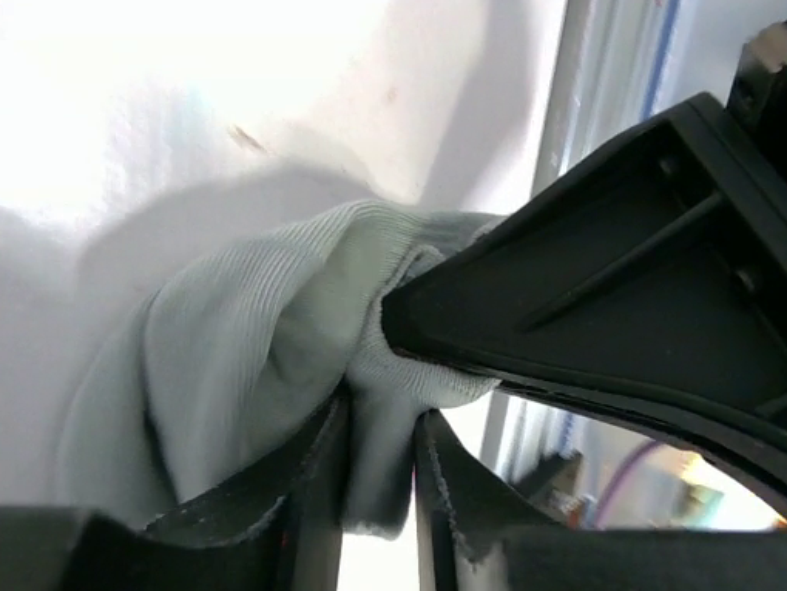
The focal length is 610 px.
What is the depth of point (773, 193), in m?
0.109
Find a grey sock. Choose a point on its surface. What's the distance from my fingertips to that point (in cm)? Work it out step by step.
Where the fingertips would meet: pixel (382, 412), depth ≈ 14.9 cm
Grey sock: pixel (226, 354), depth ≈ 10.6 cm
Forward = object depth − fingertip depth = 10.6 − 14.9 = -4.3 cm
Right of the fingertips ≈ -2.6 cm
Down from the fingertips ≈ -1.5 cm
Straight-line distance = √(forward² + right² + down²) = √((-4.3)² + (-2.6)² + (-1.5)²) = 5.2 cm
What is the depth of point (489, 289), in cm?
13.4
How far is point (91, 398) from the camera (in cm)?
10.1
